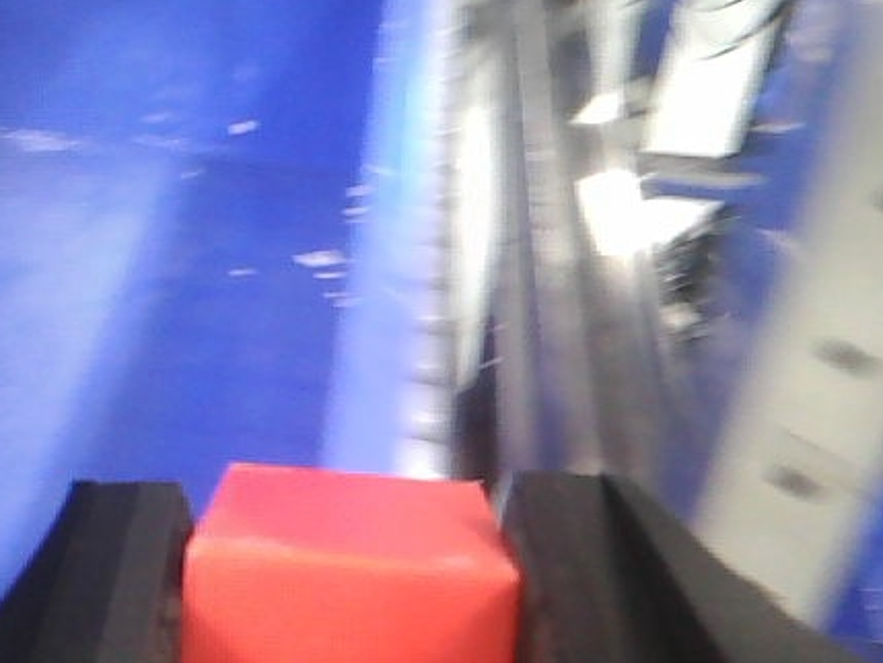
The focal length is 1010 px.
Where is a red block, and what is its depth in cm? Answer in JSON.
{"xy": [348, 618], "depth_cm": 9.7}
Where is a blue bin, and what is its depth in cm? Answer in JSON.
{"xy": [60, 161], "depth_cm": 62.5}
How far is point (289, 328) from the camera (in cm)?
53.2
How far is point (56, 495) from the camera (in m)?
0.447
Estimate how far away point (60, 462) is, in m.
0.460
